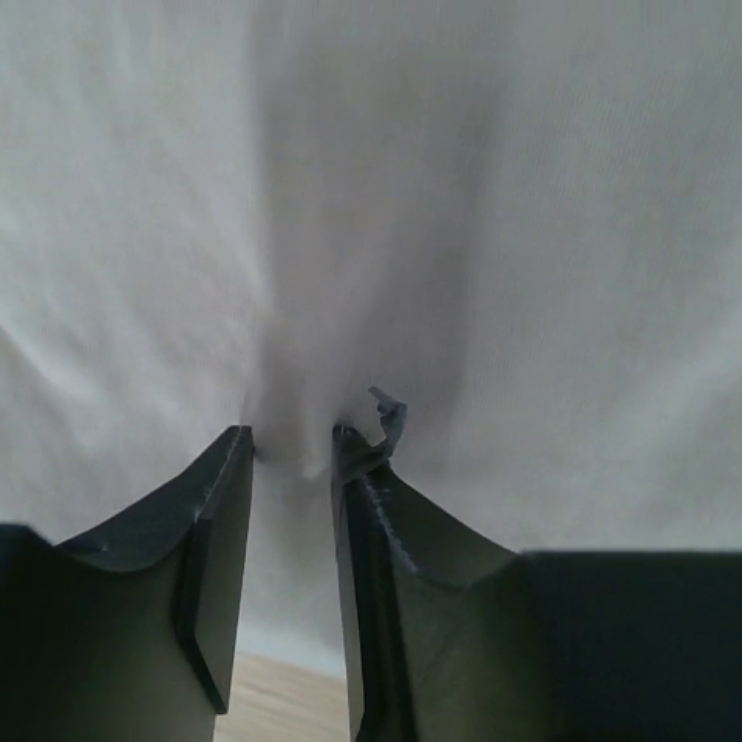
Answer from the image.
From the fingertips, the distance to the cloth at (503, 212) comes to 73 millimeters.
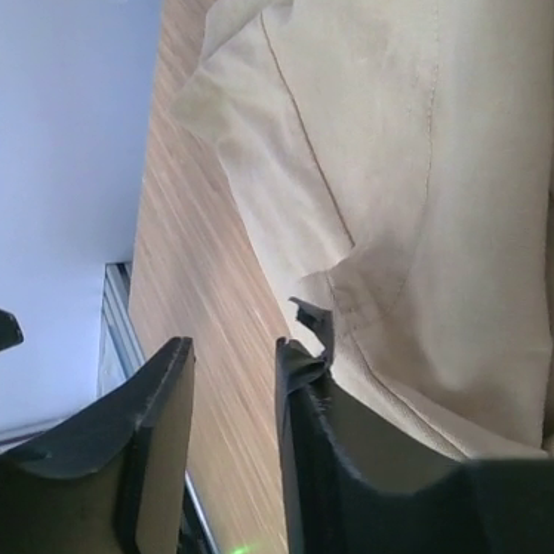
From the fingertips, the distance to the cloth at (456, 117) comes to 83 millimeters.
